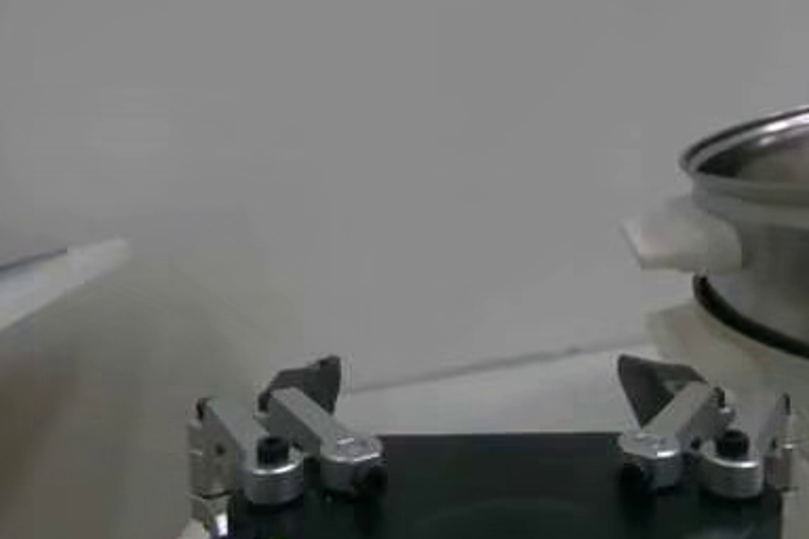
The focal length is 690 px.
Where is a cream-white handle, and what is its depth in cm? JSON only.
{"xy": [683, 241], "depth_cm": 32.0}
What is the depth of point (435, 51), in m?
0.639
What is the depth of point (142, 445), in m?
0.739
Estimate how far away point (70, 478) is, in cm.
75.2
